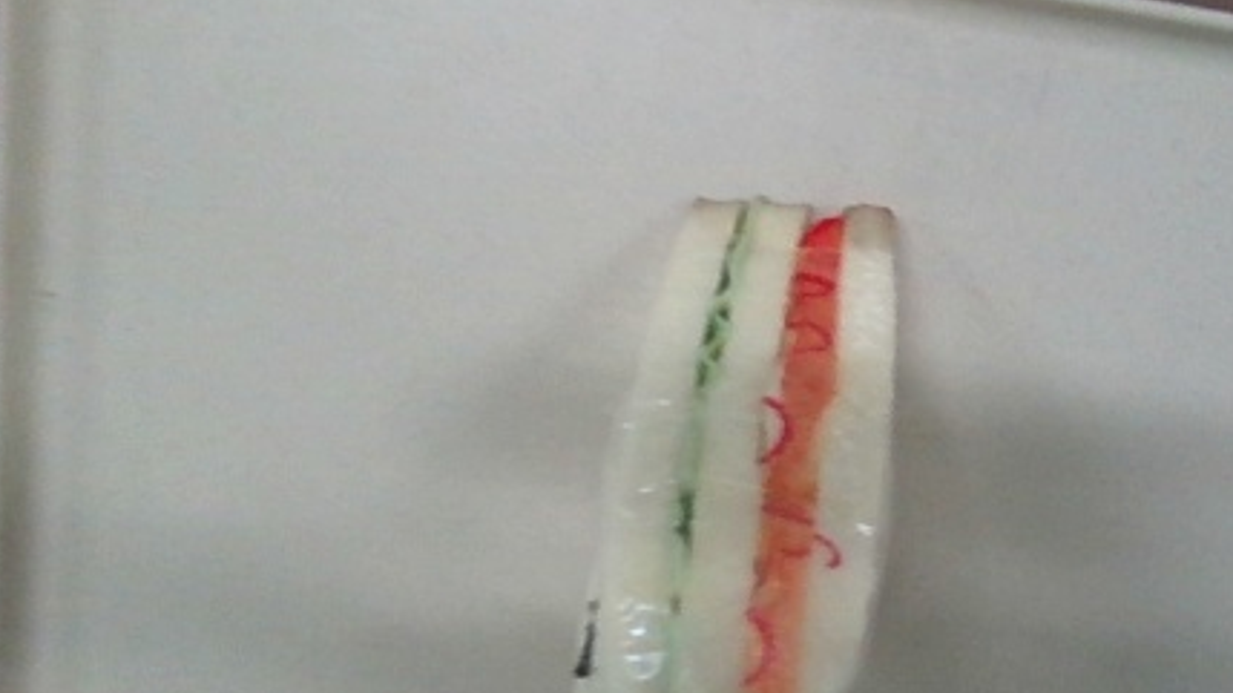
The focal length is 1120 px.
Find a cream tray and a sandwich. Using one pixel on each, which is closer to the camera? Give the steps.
Cream tray: at (317, 277), depth ≈ 26.4 cm
Sandwich: at (745, 565), depth ≈ 20.4 cm
Depths: 20.4 < 26.4
Closer to the camera: sandwich
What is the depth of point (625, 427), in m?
0.21
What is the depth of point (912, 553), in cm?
27.0
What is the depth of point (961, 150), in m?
0.25
